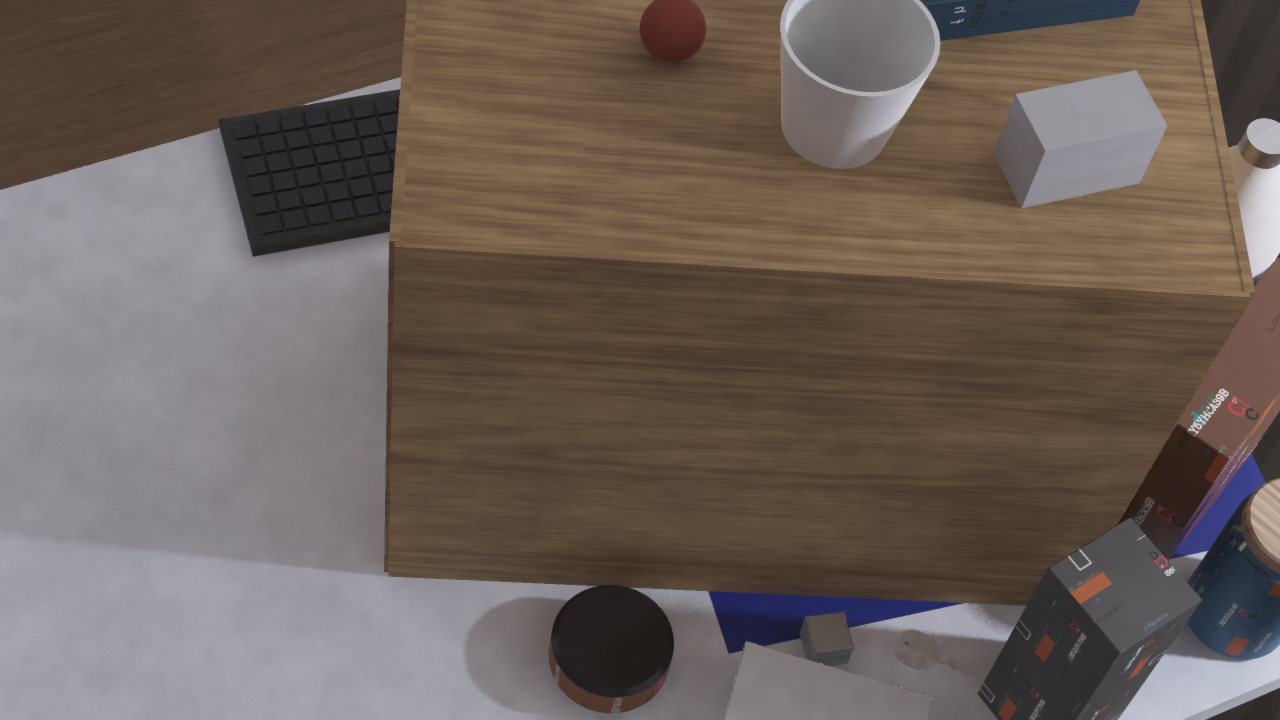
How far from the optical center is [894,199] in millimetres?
1280

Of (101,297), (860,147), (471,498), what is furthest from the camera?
(101,297)

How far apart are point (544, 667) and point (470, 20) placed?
0.470 m

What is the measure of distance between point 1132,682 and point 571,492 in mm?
396

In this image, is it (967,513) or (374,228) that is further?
(374,228)

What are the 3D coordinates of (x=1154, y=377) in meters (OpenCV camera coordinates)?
(0.313, 0.011, 1.340)

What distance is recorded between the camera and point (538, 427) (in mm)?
1388

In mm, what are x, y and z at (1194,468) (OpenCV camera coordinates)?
(368, 72, 1462)

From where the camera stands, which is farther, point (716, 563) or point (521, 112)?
point (716, 563)

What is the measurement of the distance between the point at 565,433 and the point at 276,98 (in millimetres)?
1356

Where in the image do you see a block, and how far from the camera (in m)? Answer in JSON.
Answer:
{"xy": [827, 639], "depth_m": 1.535}

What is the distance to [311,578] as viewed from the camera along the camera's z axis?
155.1cm

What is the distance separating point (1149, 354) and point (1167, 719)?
0.361 metres

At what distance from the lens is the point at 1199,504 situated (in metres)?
1.484

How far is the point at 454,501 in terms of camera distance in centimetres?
146.7

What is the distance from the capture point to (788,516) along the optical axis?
4.874ft

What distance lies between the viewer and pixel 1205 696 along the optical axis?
157.4 cm

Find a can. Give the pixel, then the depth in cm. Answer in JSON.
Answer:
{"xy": [611, 648], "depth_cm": 150.7}

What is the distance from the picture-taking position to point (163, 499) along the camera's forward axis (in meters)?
1.573
